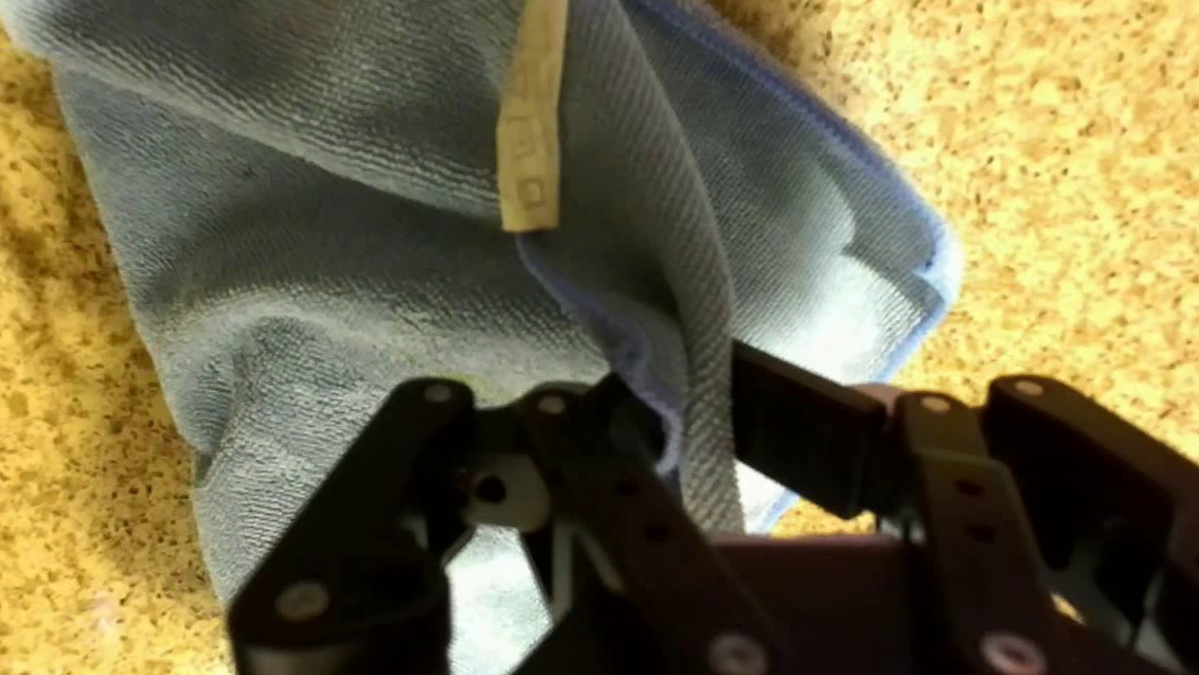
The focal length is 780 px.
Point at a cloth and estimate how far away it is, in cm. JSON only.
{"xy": [273, 46], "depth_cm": 19.6}
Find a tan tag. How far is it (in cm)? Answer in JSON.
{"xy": [528, 120], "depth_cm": 16.0}
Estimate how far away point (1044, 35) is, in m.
0.237
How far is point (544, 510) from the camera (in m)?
0.112
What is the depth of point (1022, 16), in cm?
23.6
